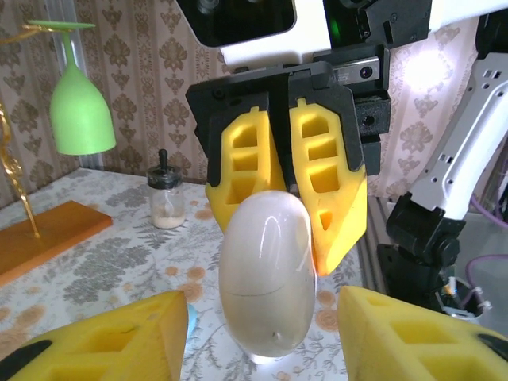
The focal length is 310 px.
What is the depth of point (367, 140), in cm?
16.1
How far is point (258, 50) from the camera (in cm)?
14.9
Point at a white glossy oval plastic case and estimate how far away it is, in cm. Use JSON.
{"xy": [263, 274], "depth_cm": 7.9}
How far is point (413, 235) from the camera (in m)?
0.402
